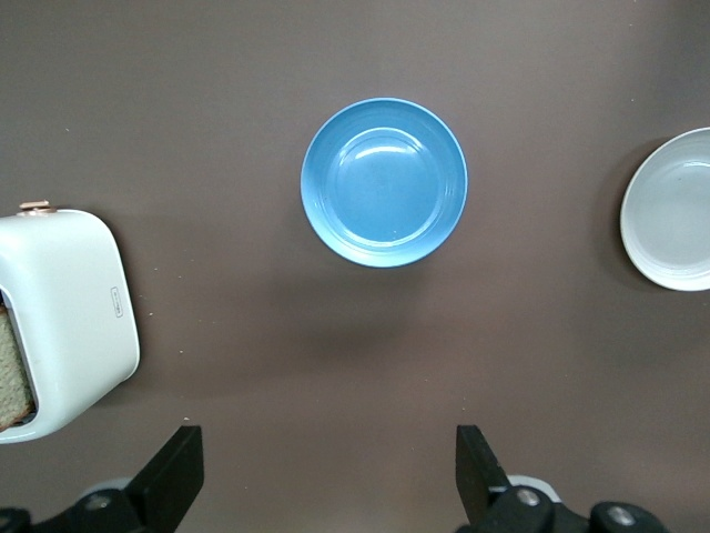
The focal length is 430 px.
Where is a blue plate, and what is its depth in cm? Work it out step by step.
Position in the image: (383, 174)
Edge pixels: (383, 99), (383, 267)
Apparent size = 267 - 99 = 168 px
True size: about 19.7 cm
Depth = focal length * true size / apparent size = 430 * 19.7 / 168 = 50.4 cm
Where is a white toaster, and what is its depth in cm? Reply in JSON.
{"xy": [62, 278], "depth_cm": 44.0}
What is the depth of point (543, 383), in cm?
59.0
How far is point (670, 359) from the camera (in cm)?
58.1
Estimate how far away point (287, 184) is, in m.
0.537
